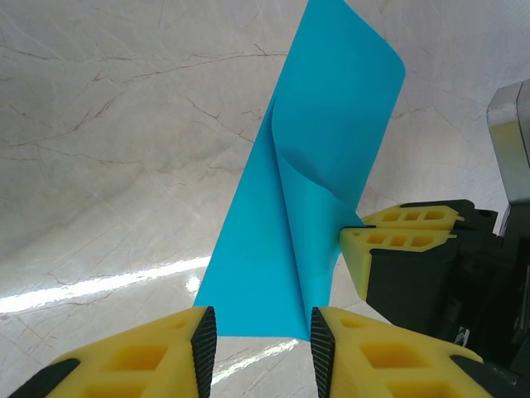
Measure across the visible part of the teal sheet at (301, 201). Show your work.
True span ≈ 19.4 cm
Edges: (251, 335), (367, 25)
Apparent span = √((367 - 251)² + (335 - 25)²) = 331 px
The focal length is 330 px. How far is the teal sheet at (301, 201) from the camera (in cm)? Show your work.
Distance = focal length × true span / apparent span = 330 × 19.4 / 331 = 19.3 cm
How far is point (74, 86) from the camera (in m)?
0.11
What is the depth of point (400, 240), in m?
0.17
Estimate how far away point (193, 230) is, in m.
0.15
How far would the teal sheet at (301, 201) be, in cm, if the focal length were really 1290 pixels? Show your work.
Distance = focal length × true span / apparent span = 1290 × 19.4 / 331 = 75.6 cm
